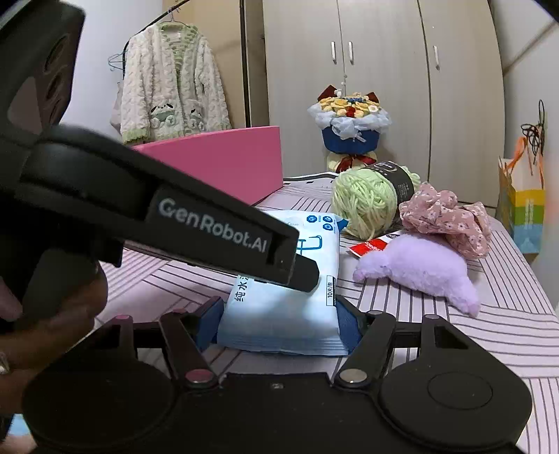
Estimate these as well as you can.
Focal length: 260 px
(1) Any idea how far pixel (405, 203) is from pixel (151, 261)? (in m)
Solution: 0.256
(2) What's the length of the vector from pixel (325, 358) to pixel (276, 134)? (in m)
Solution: 0.371
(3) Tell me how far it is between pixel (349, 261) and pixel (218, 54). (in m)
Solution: 1.429
